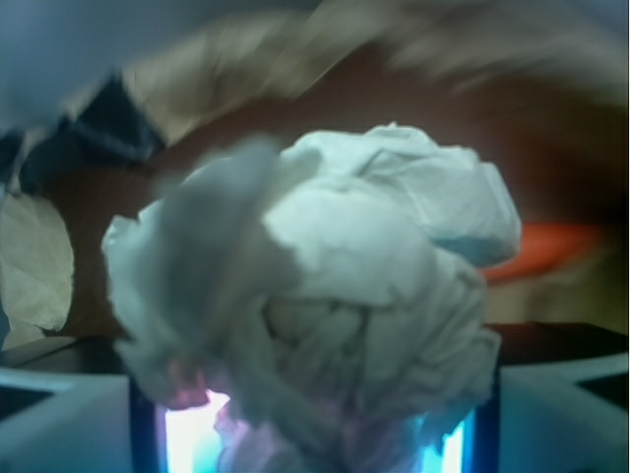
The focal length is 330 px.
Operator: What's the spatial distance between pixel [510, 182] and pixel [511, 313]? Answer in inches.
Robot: Somewhere around 2.5 inches.
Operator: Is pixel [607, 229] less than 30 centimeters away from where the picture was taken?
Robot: yes
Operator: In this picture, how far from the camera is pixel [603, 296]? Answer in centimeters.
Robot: It's roughly 14.1 centimeters from the lens.
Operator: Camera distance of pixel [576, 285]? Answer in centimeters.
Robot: Approximately 14.6 centimeters.
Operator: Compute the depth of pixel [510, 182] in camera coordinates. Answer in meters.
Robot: 0.149 meters, roughly.
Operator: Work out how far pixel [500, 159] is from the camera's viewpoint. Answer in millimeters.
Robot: That's 147 millimeters.
